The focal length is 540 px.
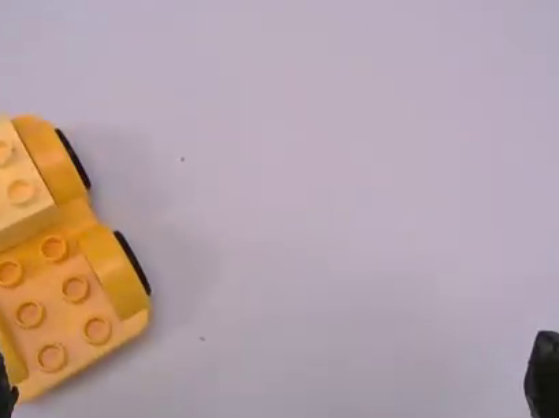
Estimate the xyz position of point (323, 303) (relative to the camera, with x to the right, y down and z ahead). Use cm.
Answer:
(1.7, 3.7, 21.7)

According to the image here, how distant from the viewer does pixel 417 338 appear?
0.220 metres

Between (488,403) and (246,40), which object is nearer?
(488,403)

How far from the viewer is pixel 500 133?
0.265 m

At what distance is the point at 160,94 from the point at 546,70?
20.5 centimetres

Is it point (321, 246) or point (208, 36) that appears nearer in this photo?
point (321, 246)

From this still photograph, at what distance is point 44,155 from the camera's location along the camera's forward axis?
0.185 meters

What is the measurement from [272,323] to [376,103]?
0.383ft

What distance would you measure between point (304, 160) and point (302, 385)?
0.308 feet

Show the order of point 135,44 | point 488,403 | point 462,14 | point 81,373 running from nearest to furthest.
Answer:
point 81,373 < point 488,403 < point 135,44 < point 462,14

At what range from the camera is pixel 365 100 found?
0.257m

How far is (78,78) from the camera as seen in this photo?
0.232 metres

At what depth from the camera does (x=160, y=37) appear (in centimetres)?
24.7

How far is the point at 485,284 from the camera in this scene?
0.234 metres

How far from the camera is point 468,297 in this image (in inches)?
9.08

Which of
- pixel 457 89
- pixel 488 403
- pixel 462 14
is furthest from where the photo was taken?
pixel 462 14

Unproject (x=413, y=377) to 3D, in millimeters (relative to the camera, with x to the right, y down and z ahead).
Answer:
(52, 65, 214)

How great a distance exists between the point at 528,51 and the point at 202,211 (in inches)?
7.88

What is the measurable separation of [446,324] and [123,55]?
0.183 m

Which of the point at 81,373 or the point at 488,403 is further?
the point at 488,403

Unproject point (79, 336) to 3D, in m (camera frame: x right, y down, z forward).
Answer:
(-0.066, 0.042, 0.177)

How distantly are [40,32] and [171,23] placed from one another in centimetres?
6.0

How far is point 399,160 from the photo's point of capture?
248mm
